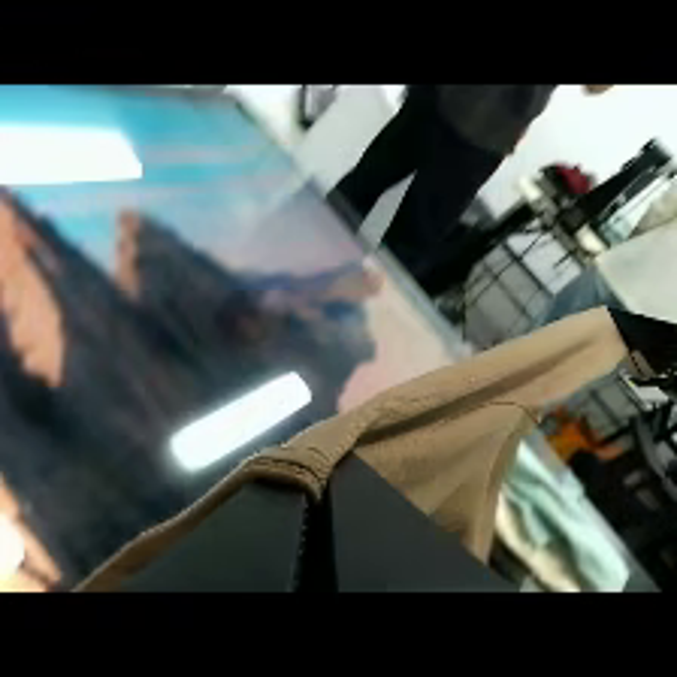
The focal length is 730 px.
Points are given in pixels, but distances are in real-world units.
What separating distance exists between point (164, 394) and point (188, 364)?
0.197 feet

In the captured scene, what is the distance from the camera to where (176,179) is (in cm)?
96.6

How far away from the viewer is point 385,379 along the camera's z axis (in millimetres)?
1009

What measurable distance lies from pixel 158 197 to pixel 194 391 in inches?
11.87

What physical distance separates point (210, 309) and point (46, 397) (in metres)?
0.27

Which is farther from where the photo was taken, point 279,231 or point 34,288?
point 279,231

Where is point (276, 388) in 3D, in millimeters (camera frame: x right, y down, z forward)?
(-44, 43, 825)

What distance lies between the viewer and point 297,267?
103.9 centimetres

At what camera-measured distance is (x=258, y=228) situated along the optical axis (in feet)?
3.39

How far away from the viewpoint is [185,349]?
0.76m

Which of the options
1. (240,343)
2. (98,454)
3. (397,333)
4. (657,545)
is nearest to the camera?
(98,454)

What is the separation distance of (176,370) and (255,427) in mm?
101

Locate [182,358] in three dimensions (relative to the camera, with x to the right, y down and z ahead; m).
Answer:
(-0.136, 0.008, 0.747)

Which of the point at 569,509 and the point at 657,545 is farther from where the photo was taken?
the point at 657,545

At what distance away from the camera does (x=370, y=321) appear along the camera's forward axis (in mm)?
1088

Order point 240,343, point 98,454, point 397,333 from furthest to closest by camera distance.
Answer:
point 397,333, point 240,343, point 98,454

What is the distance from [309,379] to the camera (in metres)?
0.88

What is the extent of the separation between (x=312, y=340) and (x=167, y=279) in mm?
216

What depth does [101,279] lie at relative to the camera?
0.74 meters

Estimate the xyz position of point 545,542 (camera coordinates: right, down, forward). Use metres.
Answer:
(0.301, 0.252, 0.948)

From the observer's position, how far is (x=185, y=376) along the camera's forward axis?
2.409 ft
